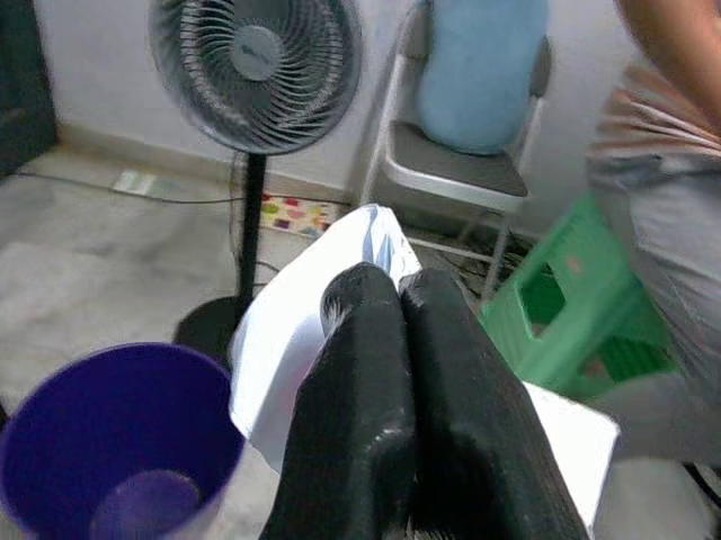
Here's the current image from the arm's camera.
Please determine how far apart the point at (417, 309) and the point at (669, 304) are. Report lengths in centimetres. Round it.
69 centimetres

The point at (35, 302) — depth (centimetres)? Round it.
102 centimetres

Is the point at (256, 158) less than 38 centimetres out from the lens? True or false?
false

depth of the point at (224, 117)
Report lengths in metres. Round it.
0.62 metres

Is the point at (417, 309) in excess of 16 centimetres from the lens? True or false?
false

